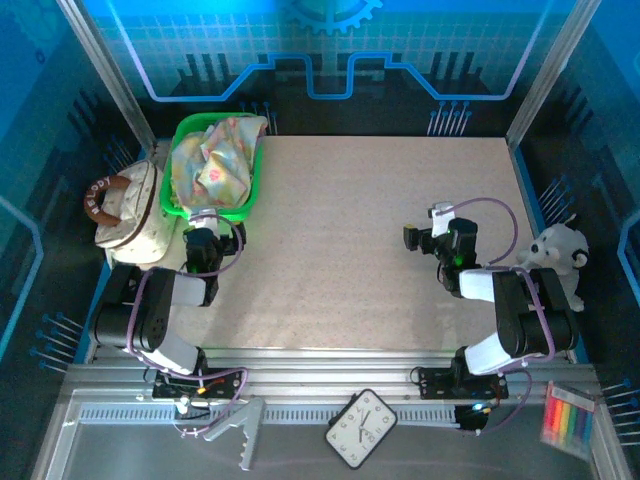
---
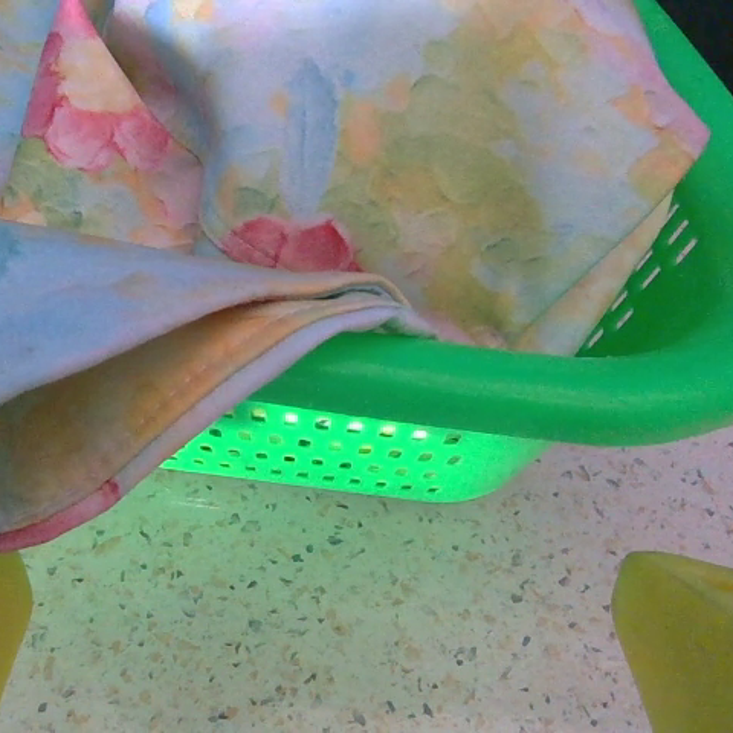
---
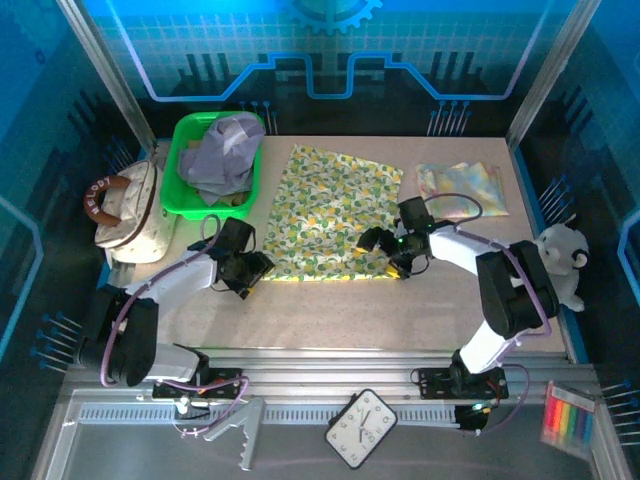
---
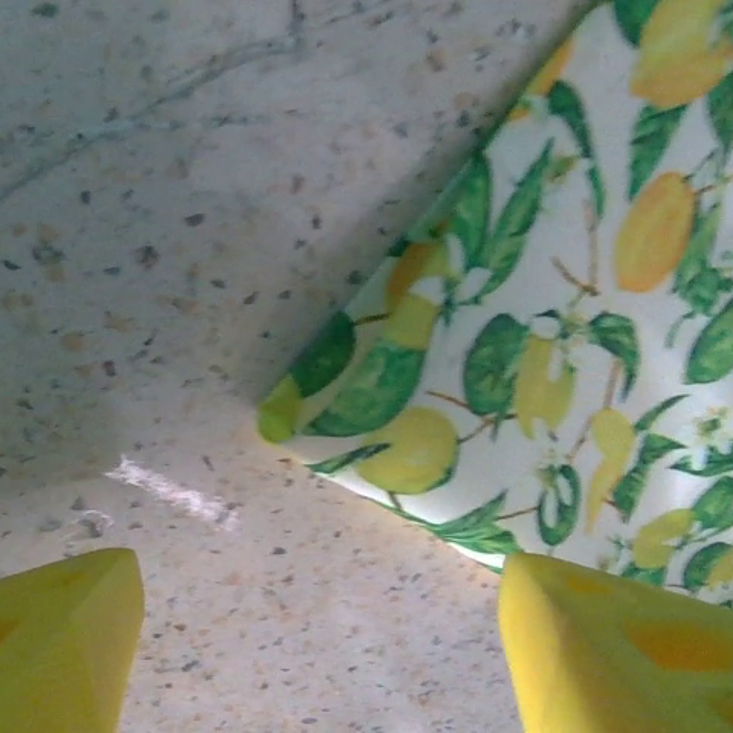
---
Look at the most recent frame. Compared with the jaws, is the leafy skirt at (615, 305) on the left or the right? right
